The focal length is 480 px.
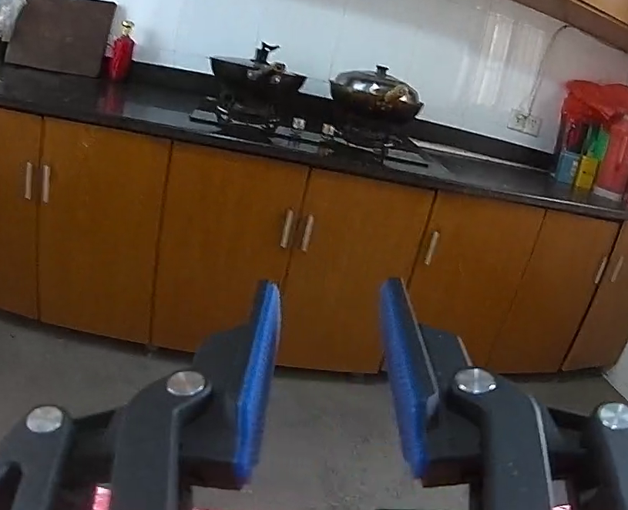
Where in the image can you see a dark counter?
(148, 108)

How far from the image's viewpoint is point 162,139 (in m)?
1.195

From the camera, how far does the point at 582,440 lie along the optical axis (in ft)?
0.229

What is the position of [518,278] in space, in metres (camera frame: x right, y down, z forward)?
(0.700, 0.098, 1.532)

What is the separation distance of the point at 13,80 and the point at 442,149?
5.460 ft

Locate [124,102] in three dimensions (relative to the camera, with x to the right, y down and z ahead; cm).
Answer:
(-58.7, -45.0, 131.3)

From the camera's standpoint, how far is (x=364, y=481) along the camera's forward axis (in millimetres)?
1216

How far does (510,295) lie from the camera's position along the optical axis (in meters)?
1.559

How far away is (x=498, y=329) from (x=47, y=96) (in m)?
1.681

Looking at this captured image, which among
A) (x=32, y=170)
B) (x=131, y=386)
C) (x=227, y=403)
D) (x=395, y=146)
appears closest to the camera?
(x=227, y=403)

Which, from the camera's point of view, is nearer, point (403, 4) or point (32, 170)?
point (32, 170)

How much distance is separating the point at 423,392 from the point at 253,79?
135.3 centimetres

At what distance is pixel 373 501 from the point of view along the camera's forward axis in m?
1.145

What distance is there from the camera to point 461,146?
1901mm

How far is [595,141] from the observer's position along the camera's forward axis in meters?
1.776

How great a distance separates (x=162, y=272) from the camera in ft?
4.445

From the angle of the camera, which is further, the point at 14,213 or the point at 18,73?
the point at 18,73

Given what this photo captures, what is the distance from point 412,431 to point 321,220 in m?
1.279
